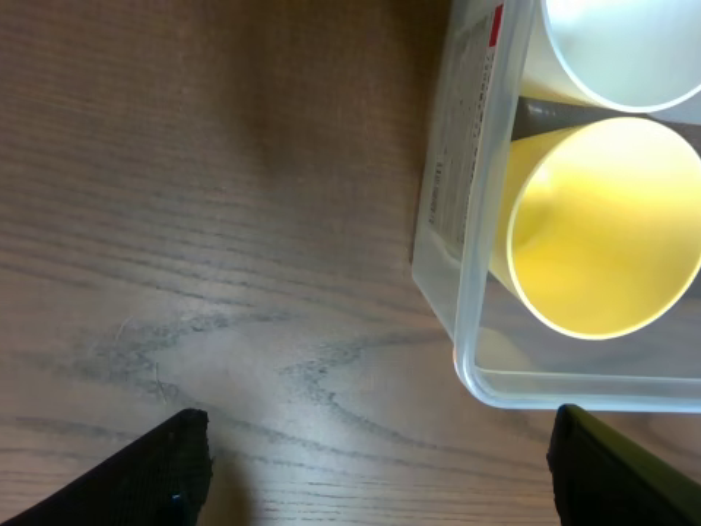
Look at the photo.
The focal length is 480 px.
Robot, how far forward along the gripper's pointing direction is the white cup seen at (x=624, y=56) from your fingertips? 9.4 cm
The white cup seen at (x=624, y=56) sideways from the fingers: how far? right 8.2 cm
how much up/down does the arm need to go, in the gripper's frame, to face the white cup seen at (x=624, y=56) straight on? up 6.6 cm
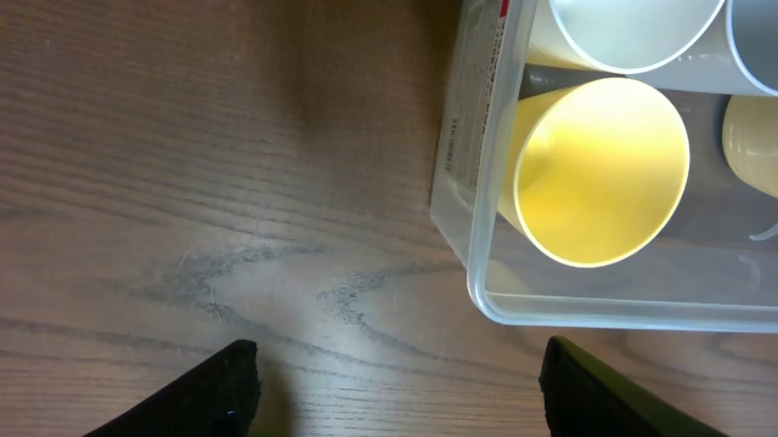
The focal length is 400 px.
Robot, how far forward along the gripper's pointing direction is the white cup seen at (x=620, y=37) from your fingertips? 9.2 cm
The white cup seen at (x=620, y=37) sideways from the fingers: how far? right 8.7 cm
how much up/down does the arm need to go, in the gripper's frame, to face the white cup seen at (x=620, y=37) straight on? up 6.9 cm
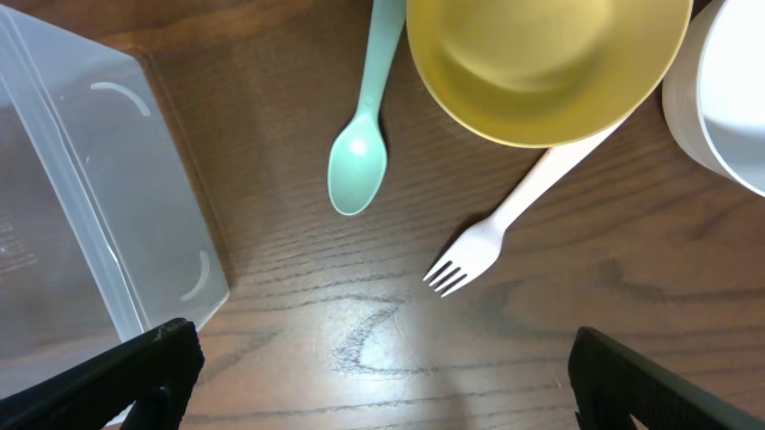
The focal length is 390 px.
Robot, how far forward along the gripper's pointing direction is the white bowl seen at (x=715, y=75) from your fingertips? 14.6 cm
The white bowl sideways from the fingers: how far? right 17.8 cm
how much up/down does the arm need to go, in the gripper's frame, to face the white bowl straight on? up 5.3 cm
